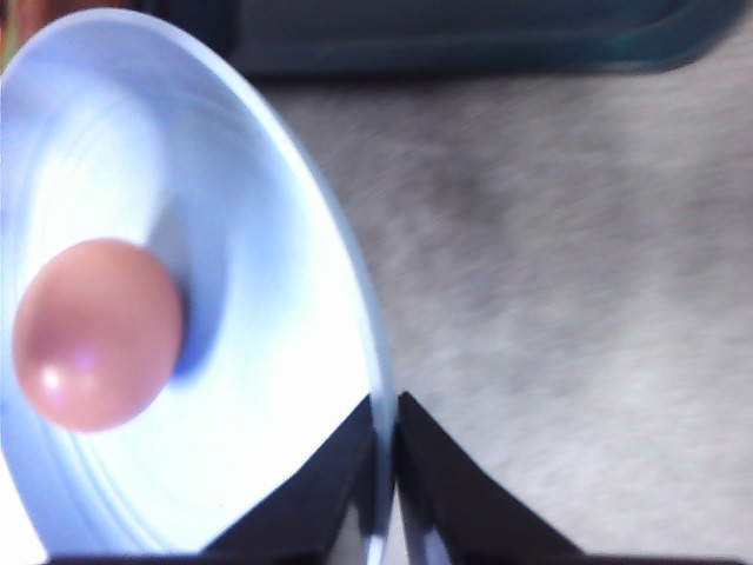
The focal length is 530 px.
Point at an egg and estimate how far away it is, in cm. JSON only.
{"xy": [98, 333], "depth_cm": 14.8}
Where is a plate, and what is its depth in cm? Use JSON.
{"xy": [293, 212], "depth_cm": 13.4}
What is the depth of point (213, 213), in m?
0.154
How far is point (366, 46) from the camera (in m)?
0.198
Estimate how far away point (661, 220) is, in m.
0.154
